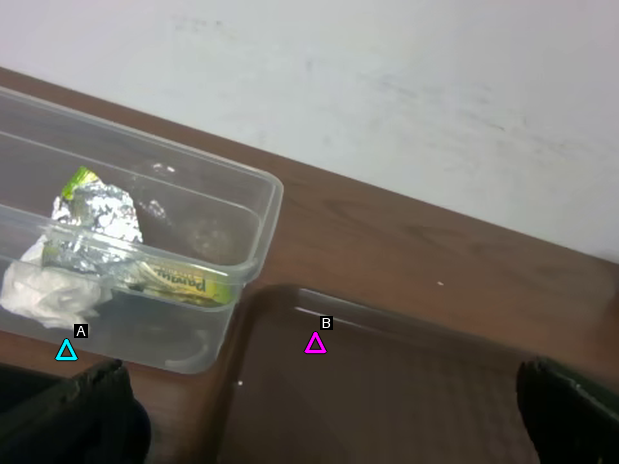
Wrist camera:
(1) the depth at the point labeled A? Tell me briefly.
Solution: Maybe 26.1 cm.
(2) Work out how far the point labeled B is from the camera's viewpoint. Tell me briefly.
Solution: 32.6 cm or so.
